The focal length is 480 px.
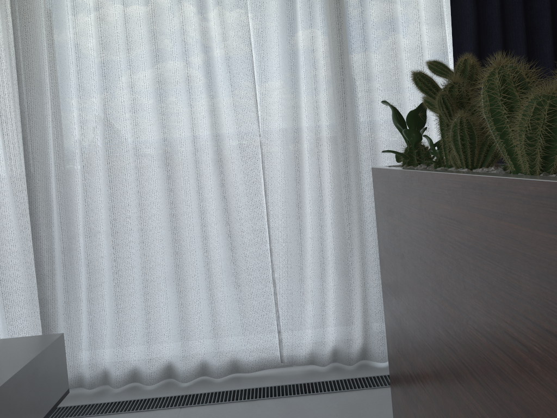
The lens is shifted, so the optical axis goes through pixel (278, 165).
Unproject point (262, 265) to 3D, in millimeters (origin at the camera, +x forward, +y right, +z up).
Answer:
(2276, -73, -472)

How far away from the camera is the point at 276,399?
2.04 metres

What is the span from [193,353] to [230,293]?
336 millimetres

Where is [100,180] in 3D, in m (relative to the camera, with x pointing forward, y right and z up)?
(2.30, -0.85, -0.07)

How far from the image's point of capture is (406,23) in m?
2.31

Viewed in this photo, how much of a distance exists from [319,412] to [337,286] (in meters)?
0.58

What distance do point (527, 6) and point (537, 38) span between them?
0.16 m

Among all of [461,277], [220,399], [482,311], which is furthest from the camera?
[220,399]

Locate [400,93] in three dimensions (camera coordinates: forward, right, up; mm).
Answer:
(2233, 567, 335)

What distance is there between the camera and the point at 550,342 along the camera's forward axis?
591 millimetres

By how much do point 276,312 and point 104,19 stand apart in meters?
1.58

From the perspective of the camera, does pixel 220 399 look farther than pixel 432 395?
Yes

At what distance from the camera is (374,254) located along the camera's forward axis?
7.46 feet

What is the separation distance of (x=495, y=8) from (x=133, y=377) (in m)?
2.42

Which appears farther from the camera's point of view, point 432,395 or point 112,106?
point 112,106

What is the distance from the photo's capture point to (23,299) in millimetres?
2300

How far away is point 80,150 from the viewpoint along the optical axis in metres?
2.24

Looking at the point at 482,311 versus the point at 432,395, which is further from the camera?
the point at 432,395

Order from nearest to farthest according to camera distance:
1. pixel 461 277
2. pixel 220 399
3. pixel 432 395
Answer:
pixel 461 277 → pixel 432 395 → pixel 220 399

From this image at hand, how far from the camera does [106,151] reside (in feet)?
7.27

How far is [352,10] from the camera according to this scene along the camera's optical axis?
2287mm

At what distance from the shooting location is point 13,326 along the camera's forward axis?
227 cm

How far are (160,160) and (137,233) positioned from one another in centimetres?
36
